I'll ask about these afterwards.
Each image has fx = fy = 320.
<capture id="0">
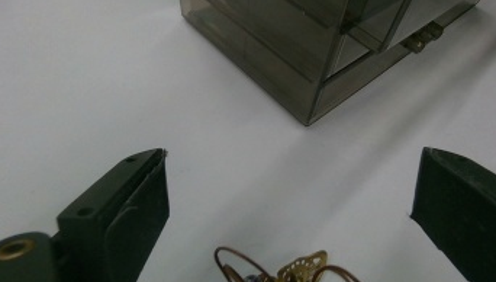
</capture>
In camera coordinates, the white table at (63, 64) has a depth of 0.21 meters.
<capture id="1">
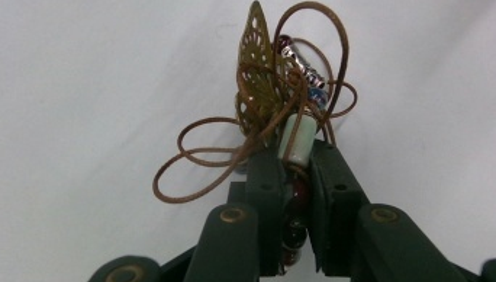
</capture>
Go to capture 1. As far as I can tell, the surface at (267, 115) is 0.09 meters from the camera.
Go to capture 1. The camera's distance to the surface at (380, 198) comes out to 0.12 meters.
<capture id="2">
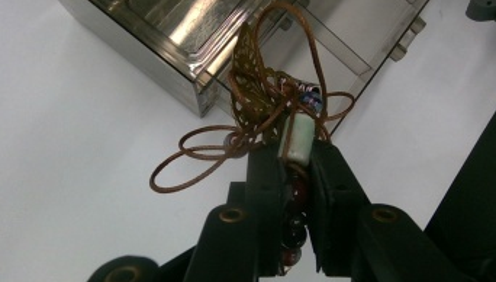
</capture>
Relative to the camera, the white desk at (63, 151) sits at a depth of 0.25 meters.
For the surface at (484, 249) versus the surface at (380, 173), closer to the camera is the surface at (380, 173).
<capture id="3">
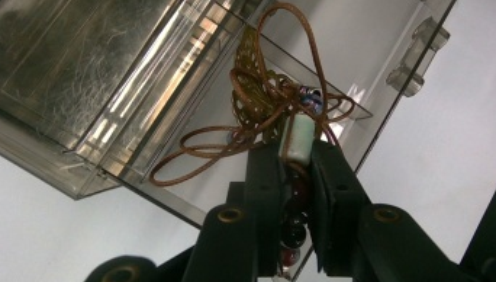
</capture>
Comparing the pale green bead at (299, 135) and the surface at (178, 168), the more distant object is the surface at (178, 168).
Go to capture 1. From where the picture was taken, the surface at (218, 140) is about 0.12 meters away.
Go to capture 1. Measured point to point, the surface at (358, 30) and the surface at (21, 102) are 0.13 meters apart.
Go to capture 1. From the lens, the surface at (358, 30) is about 0.13 meters away.
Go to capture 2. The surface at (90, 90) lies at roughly 0.26 meters from the camera.
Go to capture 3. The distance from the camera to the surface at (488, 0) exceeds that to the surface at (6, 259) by 0.05 meters.
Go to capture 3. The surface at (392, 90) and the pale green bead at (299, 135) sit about 0.06 meters from each other.
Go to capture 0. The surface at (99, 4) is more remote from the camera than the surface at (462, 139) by 0.05 meters.
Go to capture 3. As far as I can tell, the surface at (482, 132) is 0.23 meters from the camera.
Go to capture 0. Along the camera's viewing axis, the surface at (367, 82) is 0.22 meters out.
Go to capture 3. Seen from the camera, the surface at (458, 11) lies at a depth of 0.23 meters.
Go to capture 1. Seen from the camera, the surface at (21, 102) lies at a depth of 0.12 meters.
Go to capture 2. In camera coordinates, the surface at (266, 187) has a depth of 0.08 meters.
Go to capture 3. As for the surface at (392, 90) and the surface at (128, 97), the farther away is the surface at (392, 90).
